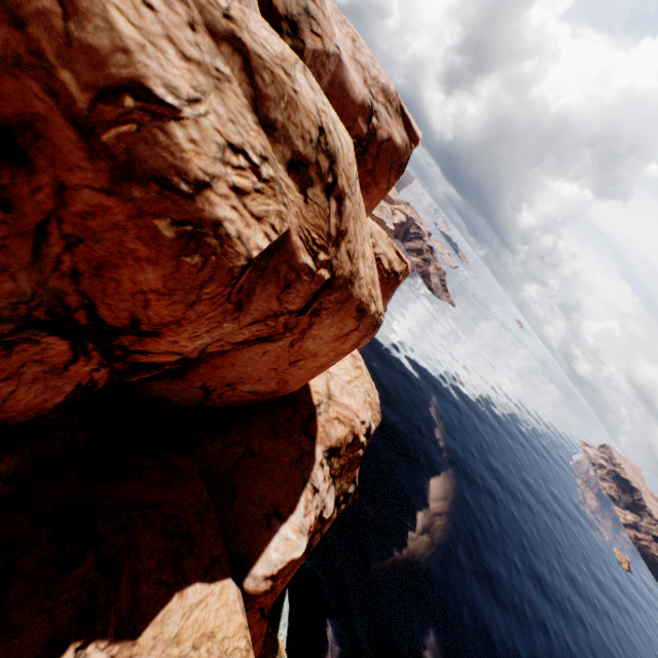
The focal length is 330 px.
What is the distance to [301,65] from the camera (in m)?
9.22

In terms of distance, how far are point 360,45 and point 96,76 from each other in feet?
50.6

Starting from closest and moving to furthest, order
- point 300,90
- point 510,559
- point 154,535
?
point 300,90, point 154,535, point 510,559

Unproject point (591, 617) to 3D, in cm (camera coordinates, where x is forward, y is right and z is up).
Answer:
(6838, 5459, -5993)

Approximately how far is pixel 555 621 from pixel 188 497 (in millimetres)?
77643

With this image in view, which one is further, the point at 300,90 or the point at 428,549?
the point at 428,549

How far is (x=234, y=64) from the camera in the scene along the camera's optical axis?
738cm

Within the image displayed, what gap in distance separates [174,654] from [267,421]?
381 inches

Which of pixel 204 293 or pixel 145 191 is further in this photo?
pixel 204 293

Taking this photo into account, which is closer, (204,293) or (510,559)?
(204,293)

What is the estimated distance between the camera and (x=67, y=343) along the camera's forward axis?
266 inches

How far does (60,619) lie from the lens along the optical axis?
6.95 metres

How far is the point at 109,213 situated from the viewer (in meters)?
5.44

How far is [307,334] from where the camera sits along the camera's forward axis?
43.8 ft

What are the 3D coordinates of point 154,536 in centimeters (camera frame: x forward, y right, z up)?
(970, -514, -611)

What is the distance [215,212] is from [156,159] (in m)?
1.24

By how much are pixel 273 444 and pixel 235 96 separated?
15206mm

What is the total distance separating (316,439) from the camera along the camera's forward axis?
18.9 metres

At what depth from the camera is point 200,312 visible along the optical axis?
725 cm

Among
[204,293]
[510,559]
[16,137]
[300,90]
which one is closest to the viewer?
[16,137]

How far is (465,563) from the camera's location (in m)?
47.7

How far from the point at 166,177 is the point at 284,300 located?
13.9 ft

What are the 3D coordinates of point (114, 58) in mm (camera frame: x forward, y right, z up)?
(5184, -3377, 4268)
